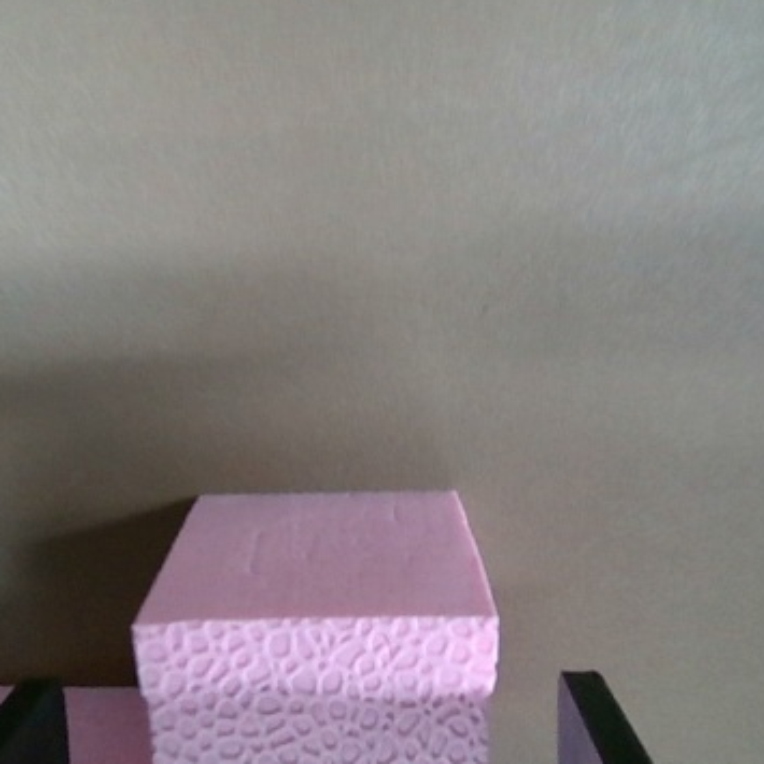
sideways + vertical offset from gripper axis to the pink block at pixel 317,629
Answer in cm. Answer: 0.2 cm right, 2.5 cm up.
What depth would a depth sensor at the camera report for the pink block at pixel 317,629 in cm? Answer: 13.2 cm.
